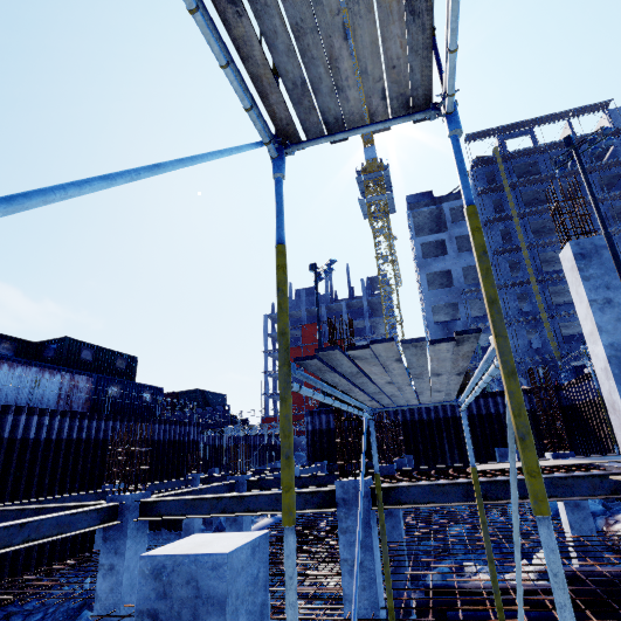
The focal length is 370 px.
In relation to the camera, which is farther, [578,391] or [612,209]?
[612,209]

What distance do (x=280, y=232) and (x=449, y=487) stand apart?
577 centimetres

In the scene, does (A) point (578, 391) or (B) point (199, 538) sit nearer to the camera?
(B) point (199, 538)

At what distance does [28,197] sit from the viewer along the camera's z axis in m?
1.13

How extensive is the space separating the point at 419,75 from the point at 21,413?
19.0 m

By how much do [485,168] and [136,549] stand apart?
49.3 meters

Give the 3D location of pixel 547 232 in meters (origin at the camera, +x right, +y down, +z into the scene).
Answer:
(28.85, -9.45, 43.53)

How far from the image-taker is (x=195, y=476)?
1831 centimetres

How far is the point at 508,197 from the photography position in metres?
39.8

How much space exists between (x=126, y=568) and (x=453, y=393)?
734 centimetres

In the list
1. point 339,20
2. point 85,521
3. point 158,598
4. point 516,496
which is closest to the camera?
point 158,598

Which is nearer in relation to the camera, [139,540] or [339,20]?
[339,20]

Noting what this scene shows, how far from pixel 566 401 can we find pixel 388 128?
2355cm

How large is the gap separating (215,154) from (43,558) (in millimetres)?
20103

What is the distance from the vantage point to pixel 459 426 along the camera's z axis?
22028 millimetres

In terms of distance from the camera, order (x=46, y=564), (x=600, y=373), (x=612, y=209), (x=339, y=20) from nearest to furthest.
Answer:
(x=339, y=20)
(x=600, y=373)
(x=46, y=564)
(x=612, y=209)

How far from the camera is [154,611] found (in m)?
2.26

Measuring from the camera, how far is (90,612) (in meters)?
12.6

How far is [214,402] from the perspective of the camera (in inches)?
1821

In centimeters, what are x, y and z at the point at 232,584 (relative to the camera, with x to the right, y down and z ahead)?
(-46, 162, 223)

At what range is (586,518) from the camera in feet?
30.5

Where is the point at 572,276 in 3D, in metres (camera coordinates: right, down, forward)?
(5.16, -0.66, 7.01)

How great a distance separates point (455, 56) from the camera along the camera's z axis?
2.52 meters
